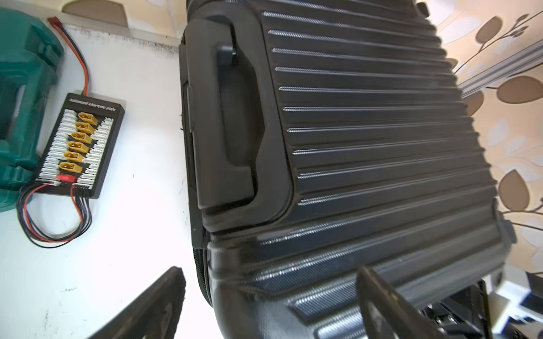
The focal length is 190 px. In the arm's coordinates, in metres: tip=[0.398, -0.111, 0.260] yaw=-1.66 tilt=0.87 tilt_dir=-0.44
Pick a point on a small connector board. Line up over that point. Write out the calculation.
Small connector board: pixel (78, 151)
Where the gripper would land: (251, 266)
Offset right in the image ≈ -0.201 m
Offset up in the image ≈ 0.125 m
Image right, in the arm's axes = (cos(yaw), sin(yaw)) = (cos(-1.66), sin(-1.66)) = (-0.089, -0.996)
Image up, in the arm's axes = (-sin(yaw), cos(yaw)) = (0.996, -0.089)
Move = offset right × image right + offset up × image up = -0.201 × (-0.089, -0.996) + 0.125 × (0.996, -0.089) = (0.142, 0.189) m
Goal = tip + move = (0.398, -0.111) + (0.142, 0.189) = (0.540, 0.078) m
Distance to move = √(0.142² + 0.189²) = 0.236 m
Already lined up (within 0.02 m)? 0.236 ≥ 0.02, so no
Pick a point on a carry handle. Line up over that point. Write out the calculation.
Carry handle: pixel (223, 179)
Where the gripper would land: (251, 266)
Offset right in the image ≈ -0.021 m
Offset up in the image ≈ 0.055 m
Image right, in the arm's axes = (cos(yaw), sin(yaw)) = (cos(-1.66), sin(-1.66)) = (-0.089, -0.996)
Image up, in the arm's axes = (-sin(yaw), cos(yaw)) = (0.996, -0.089)
Move = offset right × image right + offset up × image up = -0.021 × (-0.089, -0.996) + 0.055 × (0.996, -0.089) = (0.057, 0.016) m
Goal = tip + move = (0.398, -0.111) + (0.057, 0.016) = (0.455, -0.095) m
Distance to move = √(0.057² + 0.016²) = 0.059 m
Already lined up (within 0.02 m)? 0.059 ≥ 0.02, so no
